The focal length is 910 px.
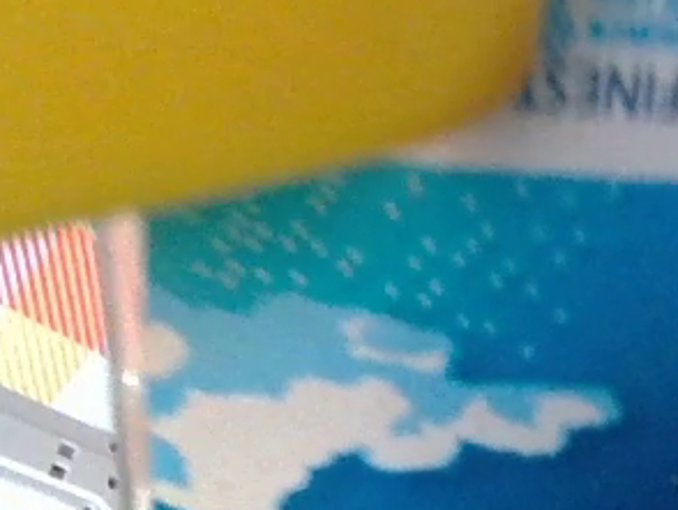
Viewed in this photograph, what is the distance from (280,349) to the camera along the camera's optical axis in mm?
55

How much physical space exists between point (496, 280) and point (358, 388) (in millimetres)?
11

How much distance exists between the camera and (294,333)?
0.055m

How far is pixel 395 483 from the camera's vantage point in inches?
2.15

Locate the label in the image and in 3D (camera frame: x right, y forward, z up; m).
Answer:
[529,398], at (0.011, 0.052, -0.008)

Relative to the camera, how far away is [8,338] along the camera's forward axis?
798 millimetres

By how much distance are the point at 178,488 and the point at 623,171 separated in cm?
3.5

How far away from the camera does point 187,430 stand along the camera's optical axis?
0.059 meters

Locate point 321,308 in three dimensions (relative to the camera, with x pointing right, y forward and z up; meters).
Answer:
(-0.001, 0.054, -0.003)

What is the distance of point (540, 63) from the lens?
0.047 meters

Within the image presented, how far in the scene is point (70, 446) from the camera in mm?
475

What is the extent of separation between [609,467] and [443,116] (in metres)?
0.023

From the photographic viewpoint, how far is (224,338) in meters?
0.056

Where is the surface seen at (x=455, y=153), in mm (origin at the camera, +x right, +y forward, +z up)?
(6, 49, 6)
